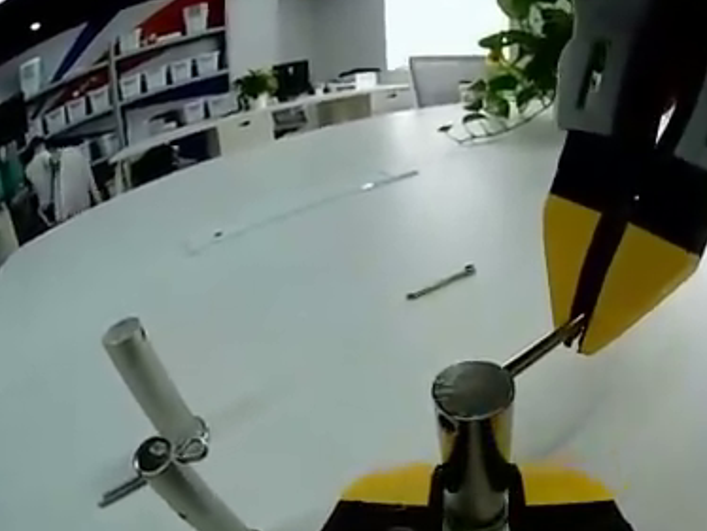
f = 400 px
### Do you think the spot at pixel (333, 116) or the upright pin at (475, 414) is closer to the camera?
The upright pin at (475, 414), by the look of it.

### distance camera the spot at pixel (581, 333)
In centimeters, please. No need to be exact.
Roughly 11 cm.

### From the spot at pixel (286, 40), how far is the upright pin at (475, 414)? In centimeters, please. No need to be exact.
I'd say 588 cm.

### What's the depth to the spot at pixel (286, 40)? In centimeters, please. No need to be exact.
It's roughly 494 cm from the lens.

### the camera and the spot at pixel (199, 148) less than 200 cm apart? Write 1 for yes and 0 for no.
0

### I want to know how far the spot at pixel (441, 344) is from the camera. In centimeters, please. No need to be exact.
20 cm, roughly.

